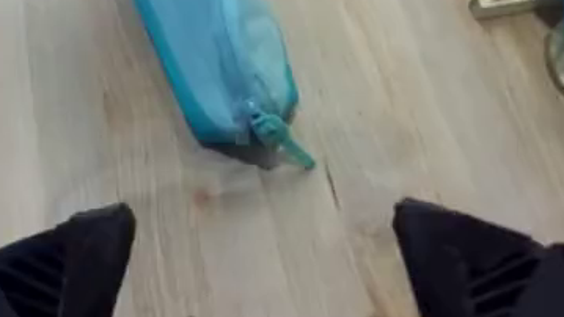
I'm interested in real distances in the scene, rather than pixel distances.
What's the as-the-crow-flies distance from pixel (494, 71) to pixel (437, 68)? 0.041 m
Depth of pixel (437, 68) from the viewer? 0.419 m
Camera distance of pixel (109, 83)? 0.398 m
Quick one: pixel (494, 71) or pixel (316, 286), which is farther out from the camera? Pixel (494, 71)
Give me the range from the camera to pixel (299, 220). 0.364 m
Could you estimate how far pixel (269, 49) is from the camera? 0.359 m
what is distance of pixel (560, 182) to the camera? 0.387 m
